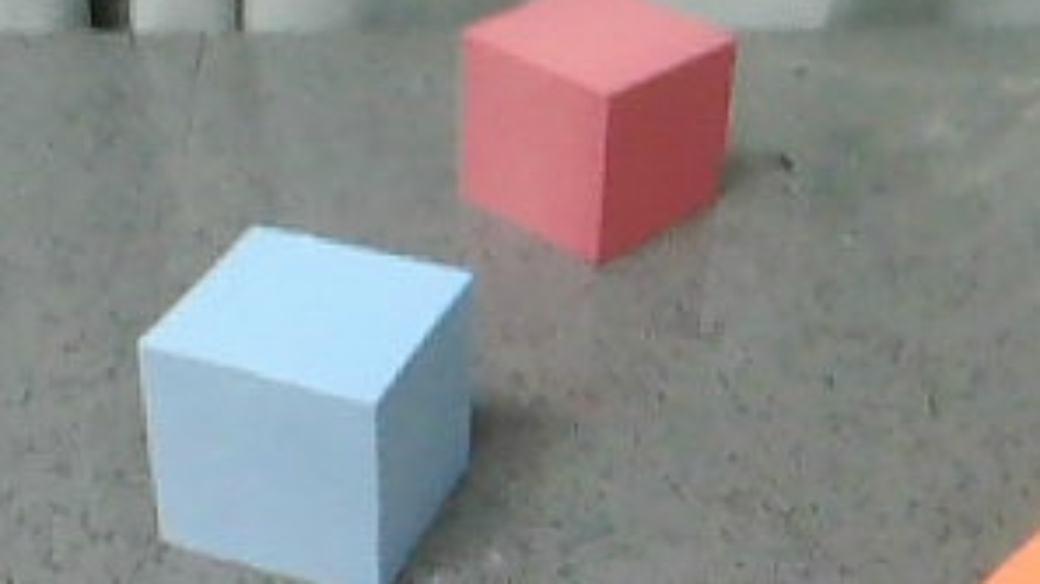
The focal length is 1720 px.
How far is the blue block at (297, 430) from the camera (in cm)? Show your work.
Physical size ≈ 8.1 cm
Edge pixels: (266, 569), (339, 245)
Apparent size = sqrt((339 - 266)^2 + (569 - 245)^2) = 332 px
Depth = focal length * physical size / apparent size = 1720 * 8.1 / 332 = 42.0 cm
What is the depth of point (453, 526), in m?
0.44
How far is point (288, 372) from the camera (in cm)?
38.5
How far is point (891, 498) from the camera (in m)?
0.45
